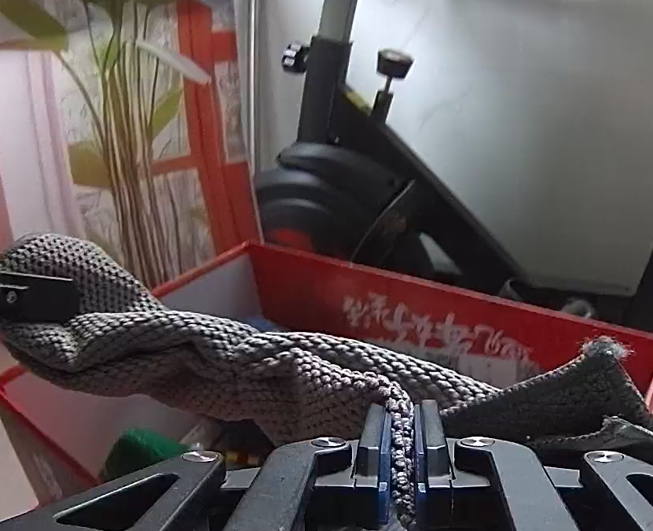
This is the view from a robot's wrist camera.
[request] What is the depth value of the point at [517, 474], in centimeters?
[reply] 8.8cm.
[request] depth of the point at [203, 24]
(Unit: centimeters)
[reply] 74.8cm.
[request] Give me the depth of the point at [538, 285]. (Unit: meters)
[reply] 0.820m.
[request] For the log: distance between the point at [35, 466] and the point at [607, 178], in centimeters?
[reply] 98.9cm.
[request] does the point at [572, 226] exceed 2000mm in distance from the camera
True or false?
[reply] False.
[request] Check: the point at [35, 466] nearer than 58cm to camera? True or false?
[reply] True.
